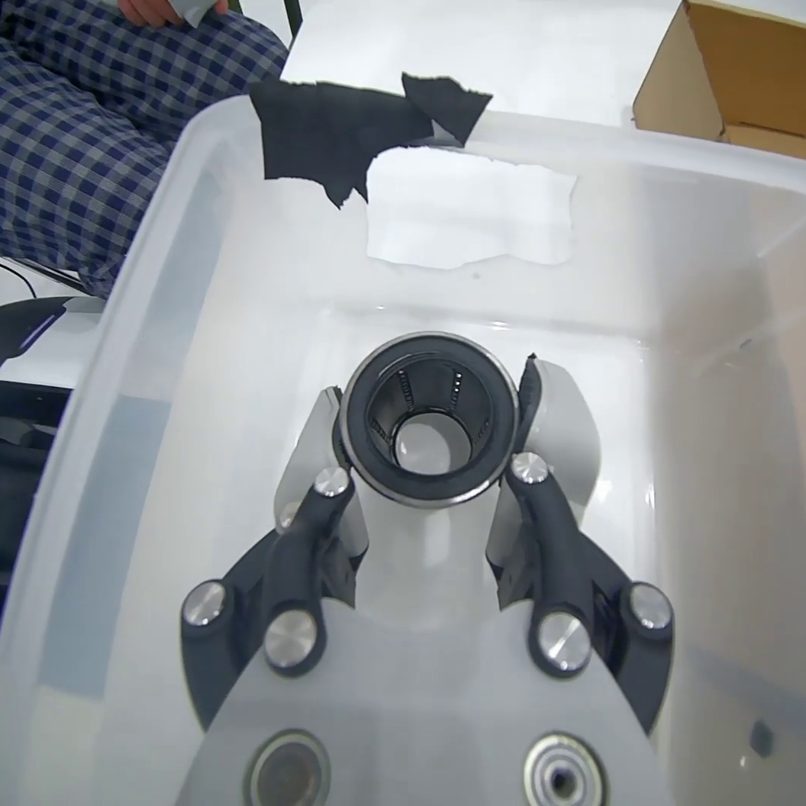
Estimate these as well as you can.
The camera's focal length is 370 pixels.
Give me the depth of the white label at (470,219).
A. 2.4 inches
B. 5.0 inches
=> B
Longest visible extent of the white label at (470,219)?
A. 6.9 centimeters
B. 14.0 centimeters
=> A
